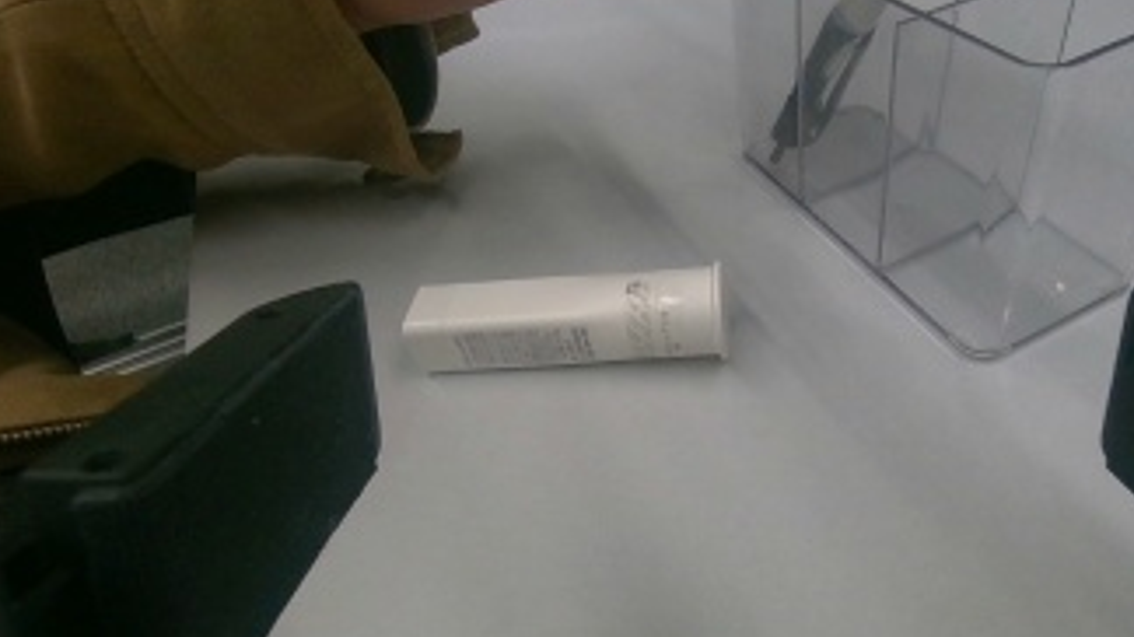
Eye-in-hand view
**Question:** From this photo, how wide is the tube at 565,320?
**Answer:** Roughly 2.5 cm.

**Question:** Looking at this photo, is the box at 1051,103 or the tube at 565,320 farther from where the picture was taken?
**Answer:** The tube.

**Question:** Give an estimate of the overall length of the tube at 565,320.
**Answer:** Roughly 8.7 cm.

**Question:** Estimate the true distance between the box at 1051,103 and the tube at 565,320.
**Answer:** Roughly 12.5 cm.

